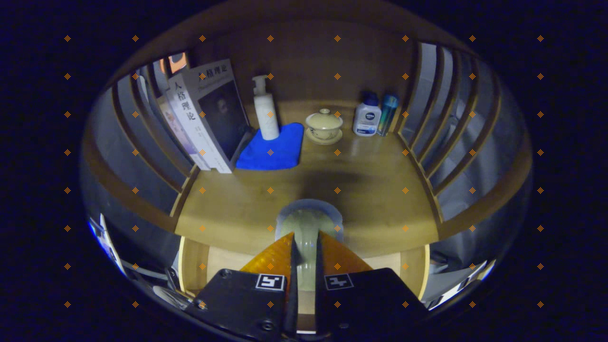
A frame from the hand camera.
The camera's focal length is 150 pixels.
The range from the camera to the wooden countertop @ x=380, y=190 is 269 mm.
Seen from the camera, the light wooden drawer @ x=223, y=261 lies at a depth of 271 mm.
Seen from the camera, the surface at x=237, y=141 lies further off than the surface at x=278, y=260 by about 241 mm.
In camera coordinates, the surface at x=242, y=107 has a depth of 329 mm.
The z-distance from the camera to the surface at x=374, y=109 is 299 mm.
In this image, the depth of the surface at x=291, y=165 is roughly 308 mm.
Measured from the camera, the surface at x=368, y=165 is 311 mm away.
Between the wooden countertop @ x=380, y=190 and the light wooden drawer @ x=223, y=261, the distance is 409 mm.
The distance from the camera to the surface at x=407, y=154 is 328 mm.
